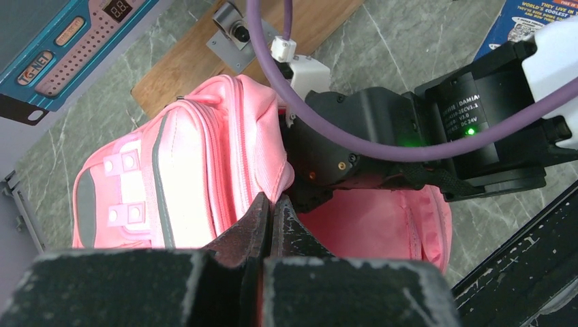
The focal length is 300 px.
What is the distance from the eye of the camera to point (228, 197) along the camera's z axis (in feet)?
0.548

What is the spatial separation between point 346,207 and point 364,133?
0.193 meters

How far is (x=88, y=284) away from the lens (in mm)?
32

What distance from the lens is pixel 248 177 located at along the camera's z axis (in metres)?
0.157

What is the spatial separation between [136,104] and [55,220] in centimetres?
27.7

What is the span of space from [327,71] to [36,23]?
23.3 cm

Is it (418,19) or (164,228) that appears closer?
(164,228)

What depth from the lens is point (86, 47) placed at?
0.222 meters

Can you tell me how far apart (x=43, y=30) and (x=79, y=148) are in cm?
46.9

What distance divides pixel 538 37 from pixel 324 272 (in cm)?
18.4

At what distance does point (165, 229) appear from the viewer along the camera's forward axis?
182 millimetres

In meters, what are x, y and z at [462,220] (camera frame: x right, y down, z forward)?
(0.226, 0.071, 0.379)

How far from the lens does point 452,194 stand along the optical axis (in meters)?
0.195

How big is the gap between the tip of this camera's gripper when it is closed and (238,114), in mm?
54

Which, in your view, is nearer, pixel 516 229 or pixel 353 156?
pixel 353 156

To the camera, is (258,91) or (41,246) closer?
(258,91)

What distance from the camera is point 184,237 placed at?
0.172 metres

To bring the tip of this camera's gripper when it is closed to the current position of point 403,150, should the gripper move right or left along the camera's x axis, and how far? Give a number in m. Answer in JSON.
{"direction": "right", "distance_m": 0.060}

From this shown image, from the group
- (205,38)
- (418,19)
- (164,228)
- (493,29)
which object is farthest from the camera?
(205,38)

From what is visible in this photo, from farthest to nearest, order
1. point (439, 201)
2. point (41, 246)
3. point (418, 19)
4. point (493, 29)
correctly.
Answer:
point (41, 246) → point (418, 19) → point (493, 29) → point (439, 201)

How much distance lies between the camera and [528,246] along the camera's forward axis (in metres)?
0.353

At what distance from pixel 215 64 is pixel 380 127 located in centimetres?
44.4

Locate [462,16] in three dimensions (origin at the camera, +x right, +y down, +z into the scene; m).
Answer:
(0.259, -0.221, 0.433)

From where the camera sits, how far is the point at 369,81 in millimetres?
451

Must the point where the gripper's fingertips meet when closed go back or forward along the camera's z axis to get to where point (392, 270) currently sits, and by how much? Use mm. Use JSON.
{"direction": "back", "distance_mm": 116}

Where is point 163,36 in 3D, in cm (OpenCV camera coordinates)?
(-25.0, -26.0, 58.8)

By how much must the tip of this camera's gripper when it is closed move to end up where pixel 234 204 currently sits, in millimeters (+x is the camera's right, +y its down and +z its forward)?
(-23, 4, 13)
